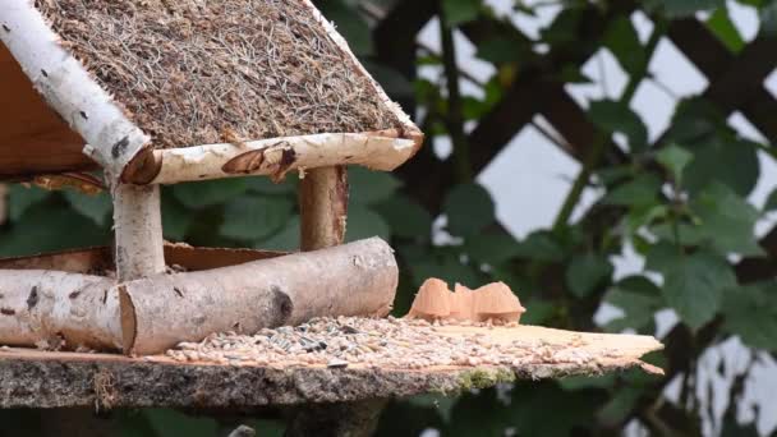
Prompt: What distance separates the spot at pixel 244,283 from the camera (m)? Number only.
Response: 1.313

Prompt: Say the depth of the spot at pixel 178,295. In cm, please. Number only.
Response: 126.3

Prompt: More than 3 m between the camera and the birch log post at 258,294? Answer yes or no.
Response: No

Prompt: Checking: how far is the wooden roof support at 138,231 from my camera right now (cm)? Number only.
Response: 128.0

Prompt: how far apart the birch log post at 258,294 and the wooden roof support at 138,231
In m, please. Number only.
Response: 0.087

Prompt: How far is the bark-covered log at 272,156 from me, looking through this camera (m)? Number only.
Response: 1.313

